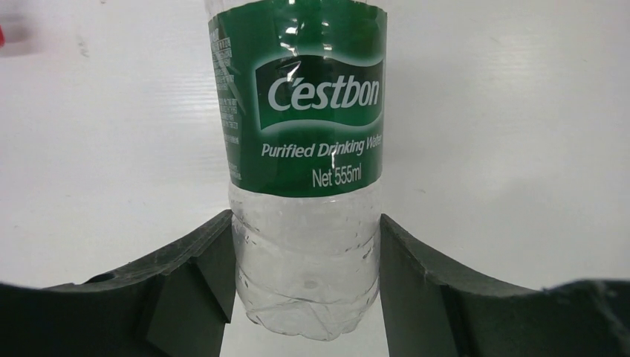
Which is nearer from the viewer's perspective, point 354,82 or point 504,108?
point 354,82

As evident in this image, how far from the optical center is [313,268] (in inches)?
4.17

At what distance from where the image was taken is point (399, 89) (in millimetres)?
239

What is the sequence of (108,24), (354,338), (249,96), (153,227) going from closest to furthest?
(249,96), (108,24), (153,227), (354,338)

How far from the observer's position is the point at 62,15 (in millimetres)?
223

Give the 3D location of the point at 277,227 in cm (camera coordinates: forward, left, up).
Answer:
(10.3, 1.3, -1.4)

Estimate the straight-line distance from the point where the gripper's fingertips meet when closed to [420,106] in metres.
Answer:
0.143

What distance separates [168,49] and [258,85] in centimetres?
18.1

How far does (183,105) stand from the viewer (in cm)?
23.9

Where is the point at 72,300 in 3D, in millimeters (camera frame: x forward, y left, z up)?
(47, 36, -17)

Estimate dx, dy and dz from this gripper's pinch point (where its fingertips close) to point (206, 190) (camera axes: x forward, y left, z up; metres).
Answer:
(0.105, 0.084, 0.010)

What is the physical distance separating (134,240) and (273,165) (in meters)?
0.225

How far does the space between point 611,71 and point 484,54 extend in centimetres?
9.9

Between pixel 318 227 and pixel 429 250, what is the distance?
0.034 m

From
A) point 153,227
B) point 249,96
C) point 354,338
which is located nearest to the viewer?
point 249,96

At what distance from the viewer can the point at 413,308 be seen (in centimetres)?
8.6

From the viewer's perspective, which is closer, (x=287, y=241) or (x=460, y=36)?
(x=287, y=241)

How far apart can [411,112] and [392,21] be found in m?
0.066

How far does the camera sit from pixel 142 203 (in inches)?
10.09

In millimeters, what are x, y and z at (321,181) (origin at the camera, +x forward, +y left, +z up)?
(97, -1, 0)

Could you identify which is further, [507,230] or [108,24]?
[507,230]

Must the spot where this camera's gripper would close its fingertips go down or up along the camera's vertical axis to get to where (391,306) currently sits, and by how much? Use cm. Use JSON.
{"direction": "down", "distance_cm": 2.6}

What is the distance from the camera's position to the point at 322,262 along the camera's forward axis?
0.106 metres

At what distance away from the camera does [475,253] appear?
272 millimetres

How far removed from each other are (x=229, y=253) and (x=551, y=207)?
26.6cm

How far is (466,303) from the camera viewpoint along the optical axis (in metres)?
0.055

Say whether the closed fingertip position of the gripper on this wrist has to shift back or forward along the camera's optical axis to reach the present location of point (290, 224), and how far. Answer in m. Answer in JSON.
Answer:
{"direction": "back", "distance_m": 0.048}
